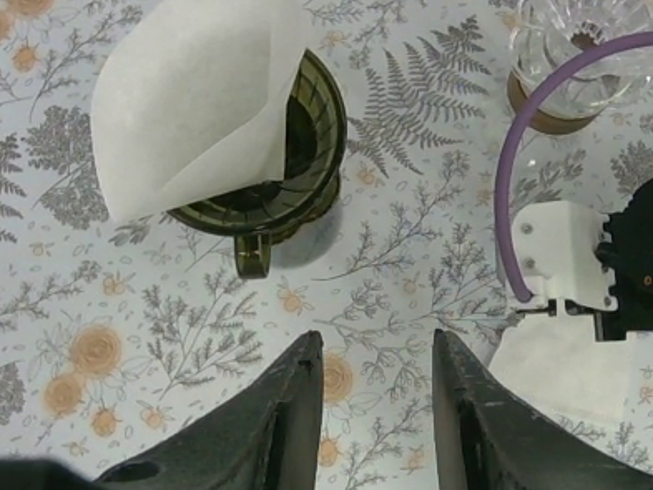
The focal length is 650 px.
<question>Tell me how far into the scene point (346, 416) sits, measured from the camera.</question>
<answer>50.2 cm</answer>
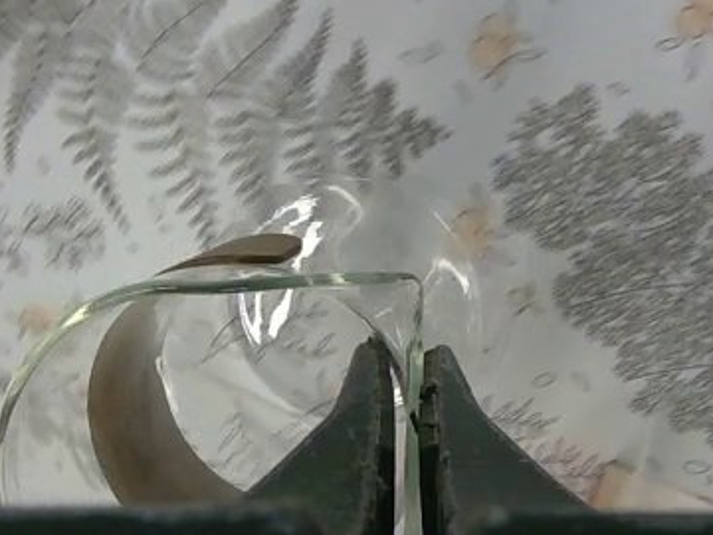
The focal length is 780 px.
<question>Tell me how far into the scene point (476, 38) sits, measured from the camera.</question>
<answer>23.4 cm</answer>
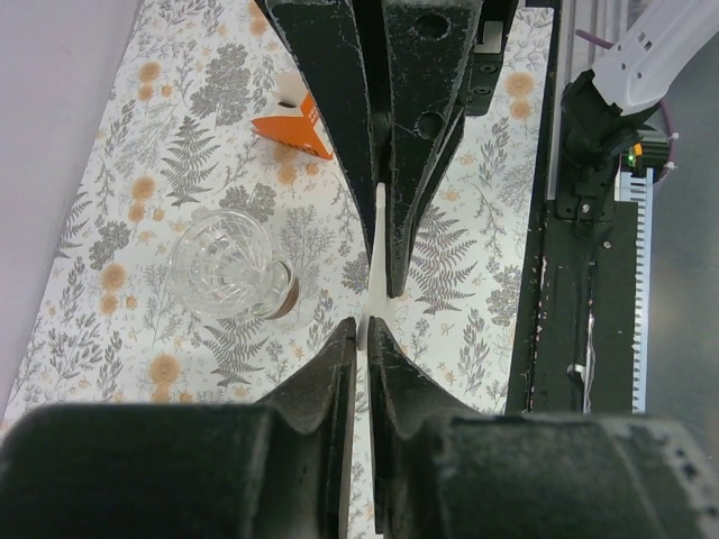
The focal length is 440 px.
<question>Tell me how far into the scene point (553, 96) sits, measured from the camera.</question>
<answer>61.9 cm</answer>
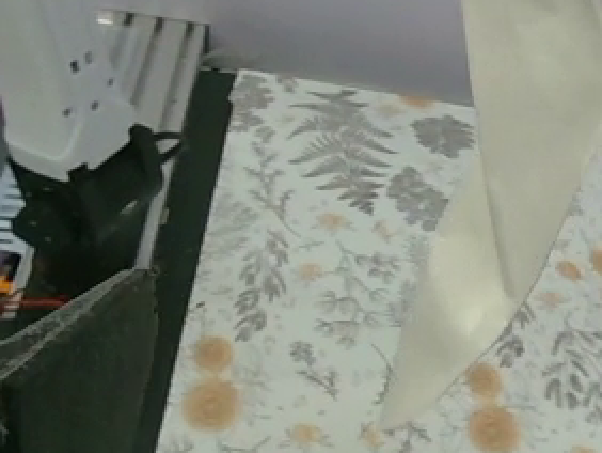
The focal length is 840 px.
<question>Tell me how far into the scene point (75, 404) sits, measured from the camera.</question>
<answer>11.7 cm</answer>
